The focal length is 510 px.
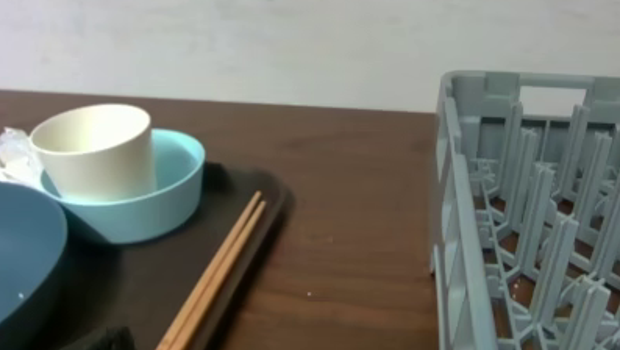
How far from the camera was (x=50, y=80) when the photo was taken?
692 millimetres

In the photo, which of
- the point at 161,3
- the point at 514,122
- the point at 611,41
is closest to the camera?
the point at 514,122

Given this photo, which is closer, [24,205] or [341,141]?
[24,205]

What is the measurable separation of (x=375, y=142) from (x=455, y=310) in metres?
0.33

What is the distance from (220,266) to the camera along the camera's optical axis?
0.37 m

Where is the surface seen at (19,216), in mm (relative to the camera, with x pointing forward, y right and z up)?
(384, -202, -29)

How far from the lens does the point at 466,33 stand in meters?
0.55

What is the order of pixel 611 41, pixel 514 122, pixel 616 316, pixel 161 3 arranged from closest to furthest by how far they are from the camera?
pixel 616 316 → pixel 514 122 → pixel 611 41 → pixel 161 3

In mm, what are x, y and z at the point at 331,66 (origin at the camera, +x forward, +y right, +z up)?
(602, 28, 128)

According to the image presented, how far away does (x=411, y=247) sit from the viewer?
0.38 metres

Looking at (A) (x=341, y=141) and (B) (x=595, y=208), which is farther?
(A) (x=341, y=141)

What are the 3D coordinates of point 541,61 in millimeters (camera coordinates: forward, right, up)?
(544, 261, 128)

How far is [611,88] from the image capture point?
407 mm

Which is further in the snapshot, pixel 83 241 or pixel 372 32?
pixel 372 32

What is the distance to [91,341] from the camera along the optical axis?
89 millimetres

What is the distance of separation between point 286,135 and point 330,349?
0.30 m

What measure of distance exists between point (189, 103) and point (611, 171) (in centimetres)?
48.2

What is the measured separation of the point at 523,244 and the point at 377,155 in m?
0.21

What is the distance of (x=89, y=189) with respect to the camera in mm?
365

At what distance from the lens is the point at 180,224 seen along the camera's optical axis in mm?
413

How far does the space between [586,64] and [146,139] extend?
464mm

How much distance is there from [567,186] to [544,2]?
0.706 feet

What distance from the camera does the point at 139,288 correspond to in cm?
35.8
